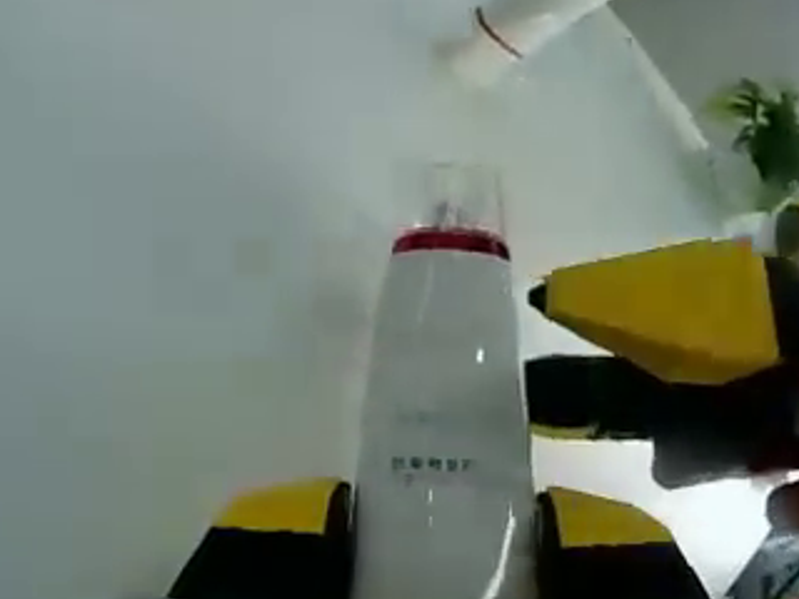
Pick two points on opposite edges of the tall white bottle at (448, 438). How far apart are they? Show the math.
Actual span ≈ 3.5 cm
Edges: (363, 438), (528, 438)
Span in pixels = 528 - 363 = 165 px
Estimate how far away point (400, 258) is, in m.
0.145
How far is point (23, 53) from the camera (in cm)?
10.7
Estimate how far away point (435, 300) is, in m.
0.130
